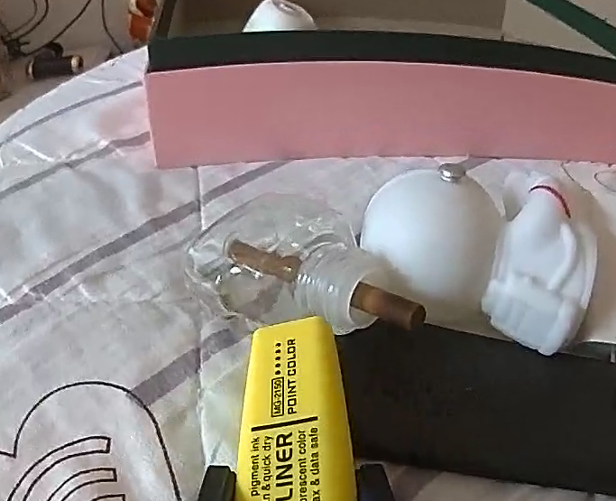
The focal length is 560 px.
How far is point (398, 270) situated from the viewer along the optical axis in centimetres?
14.5

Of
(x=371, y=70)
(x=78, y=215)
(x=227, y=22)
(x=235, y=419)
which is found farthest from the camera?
(x=227, y=22)

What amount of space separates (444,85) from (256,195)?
0.10 meters

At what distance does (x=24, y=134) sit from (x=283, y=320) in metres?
0.20

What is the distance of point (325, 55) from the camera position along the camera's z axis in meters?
0.22

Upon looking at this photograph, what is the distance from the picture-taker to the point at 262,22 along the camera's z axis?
23.9 cm

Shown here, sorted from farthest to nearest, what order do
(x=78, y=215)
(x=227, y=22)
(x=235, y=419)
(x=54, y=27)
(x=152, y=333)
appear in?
(x=54, y=27) > (x=227, y=22) > (x=78, y=215) > (x=152, y=333) > (x=235, y=419)

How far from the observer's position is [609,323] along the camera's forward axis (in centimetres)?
14.7

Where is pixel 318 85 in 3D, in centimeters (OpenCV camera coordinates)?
(0.5, -6.9, 22.4)

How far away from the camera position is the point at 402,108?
0.775ft

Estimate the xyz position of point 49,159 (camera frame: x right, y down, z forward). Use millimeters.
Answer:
(-120, -46, 239)

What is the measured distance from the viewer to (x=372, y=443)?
0.408ft

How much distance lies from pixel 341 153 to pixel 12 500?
0.19 m

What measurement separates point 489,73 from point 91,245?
179 mm

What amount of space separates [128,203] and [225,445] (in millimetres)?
116

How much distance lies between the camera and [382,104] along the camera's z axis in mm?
233

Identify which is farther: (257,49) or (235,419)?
(257,49)

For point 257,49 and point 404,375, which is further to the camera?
point 257,49

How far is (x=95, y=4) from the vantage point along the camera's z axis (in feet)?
3.80

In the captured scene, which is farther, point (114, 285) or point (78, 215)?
point (78, 215)

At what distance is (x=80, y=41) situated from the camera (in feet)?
3.96

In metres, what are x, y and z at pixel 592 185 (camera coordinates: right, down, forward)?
(0.136, -0.035, 0.243)

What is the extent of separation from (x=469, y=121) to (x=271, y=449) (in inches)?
7.43
